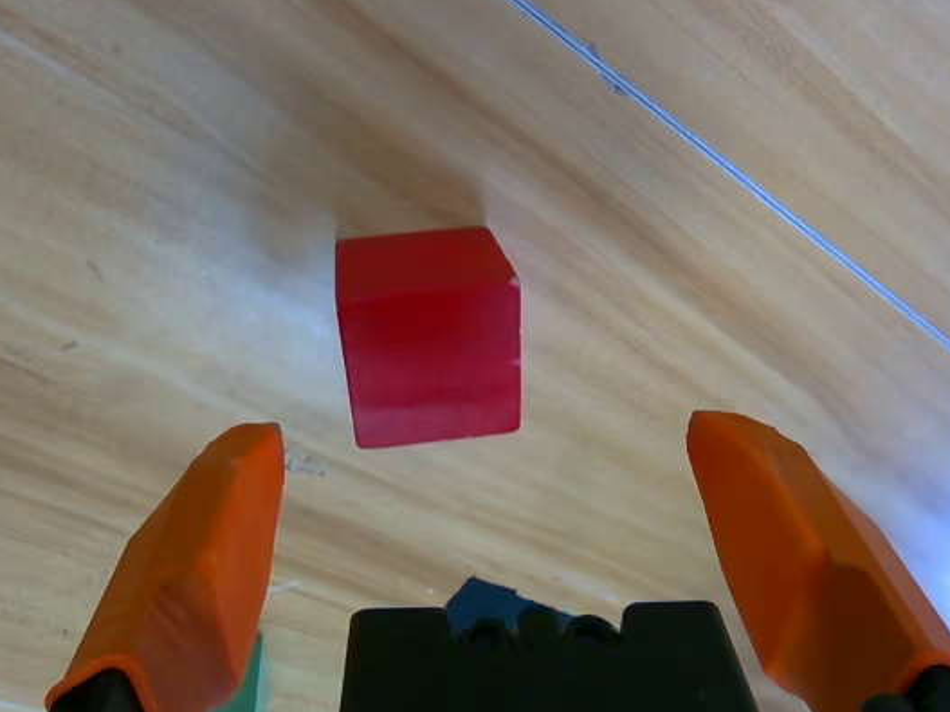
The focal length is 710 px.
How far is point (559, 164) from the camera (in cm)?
18.1
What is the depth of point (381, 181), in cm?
17.7
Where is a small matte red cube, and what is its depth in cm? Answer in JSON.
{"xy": [429, 300], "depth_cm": 15.2}
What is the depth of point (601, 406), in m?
0.222
